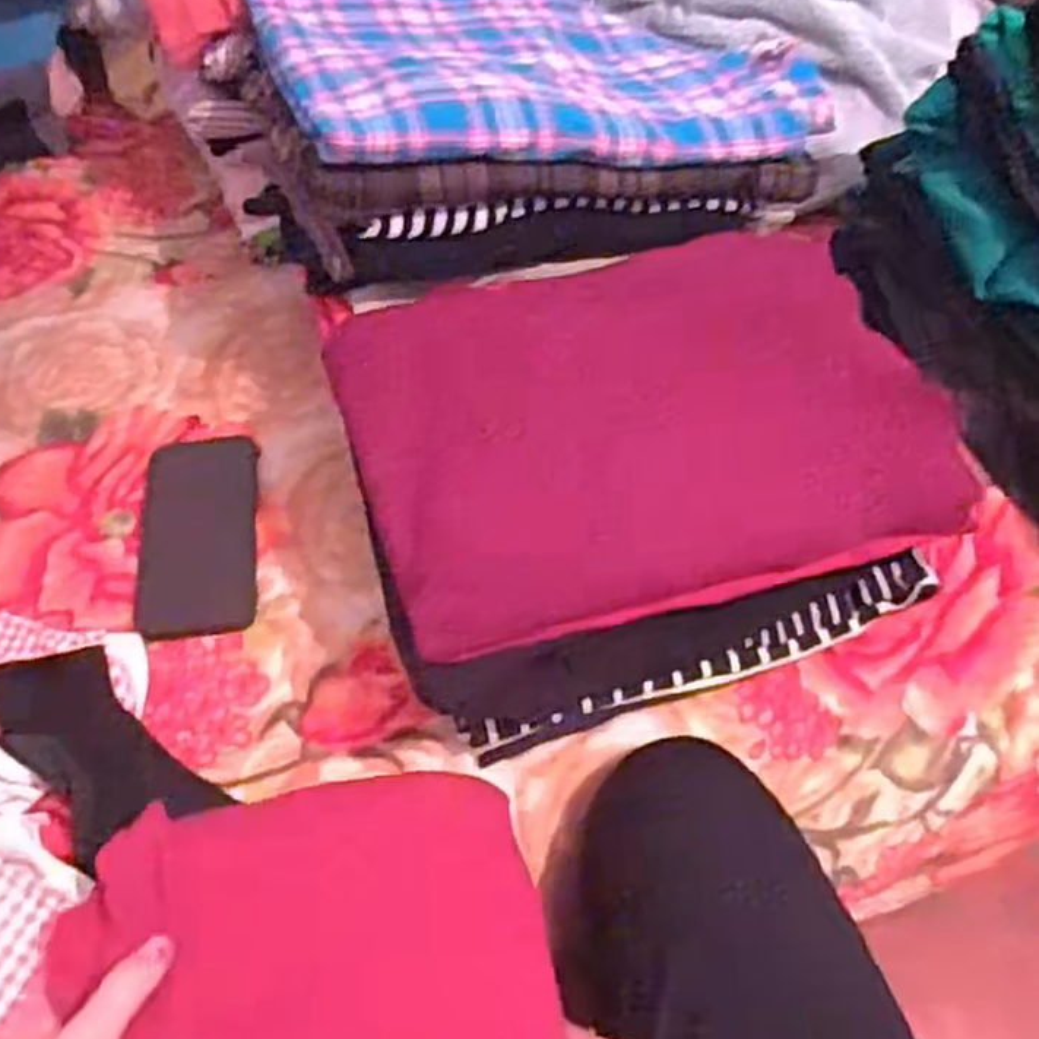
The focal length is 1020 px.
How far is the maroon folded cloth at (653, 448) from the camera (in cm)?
60.7
